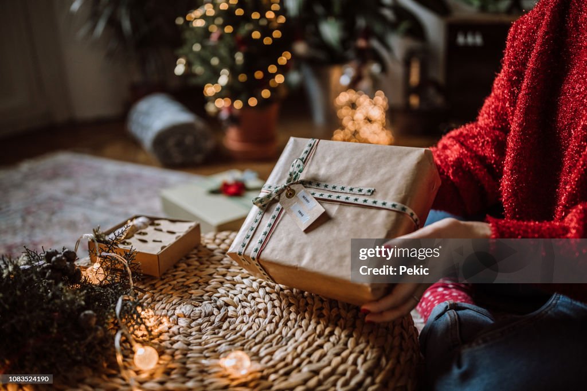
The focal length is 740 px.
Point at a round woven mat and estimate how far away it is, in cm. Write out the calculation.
Location: (262, 333)
Edges: (147, 307), (419, 356)
Apparent size = √((419 - 147)² + (356 - 307)²) = 276 px
Real size ≈ 34.0 cm
Depth = focal length · real size / apparent size = 740 · 34.0 / 276 = 91.2 cm
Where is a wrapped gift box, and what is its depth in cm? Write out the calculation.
Location: (347, 214)
Edges: (243, 266), (432, 157)
Apparent size = √((432 - 243)² + (266 - 157)²) = 218 px
Real size ≈ 26.8 cm
Depth = focal length · real size / apparent size = 740 · 26.8 / 218 = 91.0 cm
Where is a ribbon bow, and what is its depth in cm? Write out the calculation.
Location: (283, 187)
Edges: (259, 206), (302, 164)
Apparent size = √((302 - 259)² + (206 - 164)²) = 60 px
Real size ≈ 7.9 cm
Depth = focal length · real size / apparent size = 740 · 7.9 / 60 = 97.4 cm
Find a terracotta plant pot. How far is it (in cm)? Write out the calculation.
Location: (253, 133)
Edges: (234, 156), (278, 104)
Apparent size = √((278 - 234)² + (156 - 104)²) = 68 px
Real size ≈ 20.2 cm
Depth = focal length · real size / apparent size = 740 · 20.2 / 68 = 219.8 cm
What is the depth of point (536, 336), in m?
0.862
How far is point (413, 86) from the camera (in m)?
2.432
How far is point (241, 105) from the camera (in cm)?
208.4
